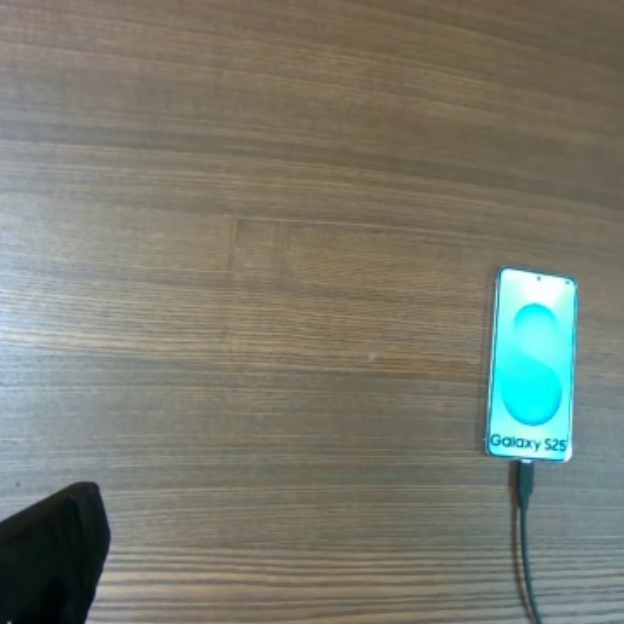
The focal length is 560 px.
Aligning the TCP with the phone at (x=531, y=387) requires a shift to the right.
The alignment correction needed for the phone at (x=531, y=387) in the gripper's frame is 11.3 centimetres to the right and 17.0 centimetres down.
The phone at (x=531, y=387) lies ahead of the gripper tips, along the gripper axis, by 29.4 centimetres.
